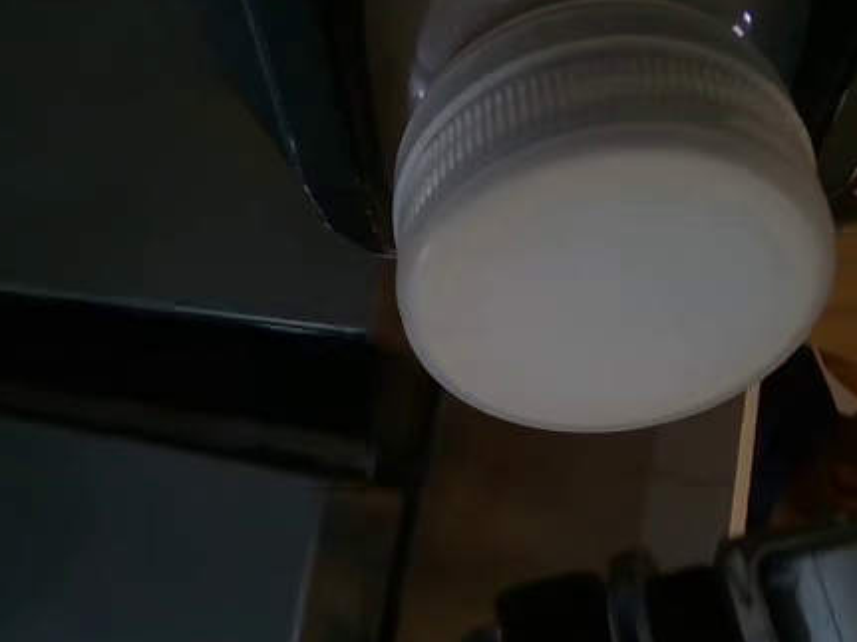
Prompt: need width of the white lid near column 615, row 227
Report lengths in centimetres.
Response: 4 cm, roughly.

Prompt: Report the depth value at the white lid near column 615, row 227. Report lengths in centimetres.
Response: 6 cm.

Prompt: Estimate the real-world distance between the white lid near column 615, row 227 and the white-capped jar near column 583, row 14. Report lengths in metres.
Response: About 0.02 m, straight-line.

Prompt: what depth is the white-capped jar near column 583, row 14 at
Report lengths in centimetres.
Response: Maybe 7 cm.

